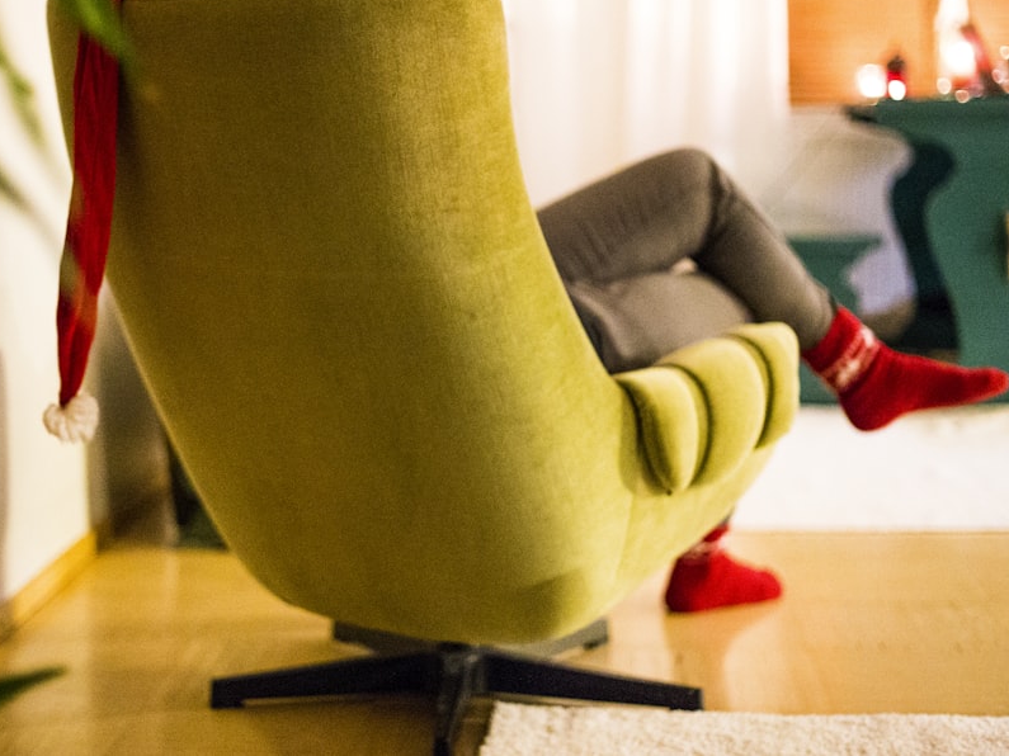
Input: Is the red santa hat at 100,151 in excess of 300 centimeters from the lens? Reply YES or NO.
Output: NO.
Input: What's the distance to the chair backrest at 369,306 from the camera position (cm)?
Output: 220 centimeters.
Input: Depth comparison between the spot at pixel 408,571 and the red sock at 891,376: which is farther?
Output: The red sock at 891,376.
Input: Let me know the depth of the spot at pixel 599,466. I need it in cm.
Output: 238 centimeters.
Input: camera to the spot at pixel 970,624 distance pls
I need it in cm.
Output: 295 centimeters.
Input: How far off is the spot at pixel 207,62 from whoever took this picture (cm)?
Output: 216 centimeters.
